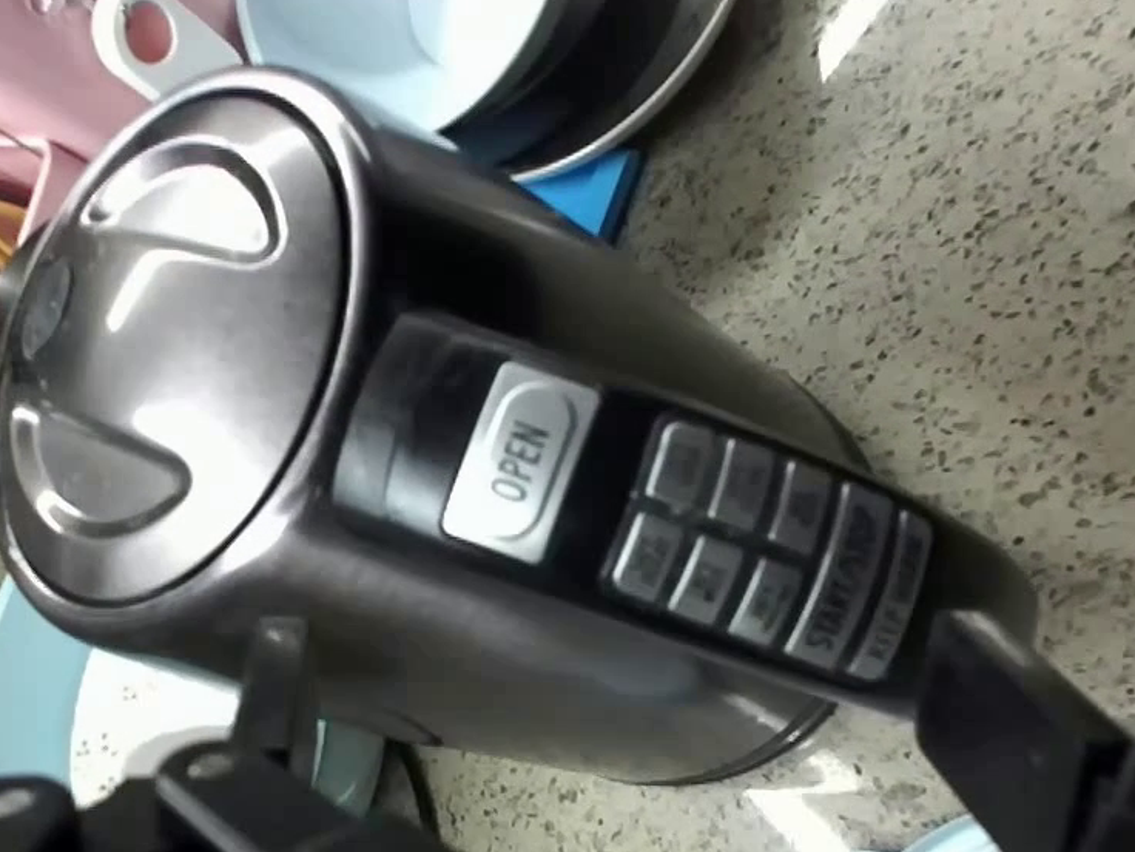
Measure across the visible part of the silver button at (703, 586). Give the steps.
Physical span ~ 1.3 cm
Opposite edges: (689, 619), (724, 542)
Span in the image = sqrt((724 - 689)**2 + (619 - 542)**2) = 85 px
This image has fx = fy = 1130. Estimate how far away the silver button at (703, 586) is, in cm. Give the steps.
Distance from the camera = focal length * physical span / span in the image = 1130 * 1.3 / 85 = 17.3 cm
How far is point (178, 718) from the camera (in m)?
0.503
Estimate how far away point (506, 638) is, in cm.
19.7
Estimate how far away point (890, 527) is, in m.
0.188
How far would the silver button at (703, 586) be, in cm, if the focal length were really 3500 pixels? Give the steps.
Distance from the camera = focal length * physical span / span in the image = 3500 * 1.3 / 85 = 53.5 cm
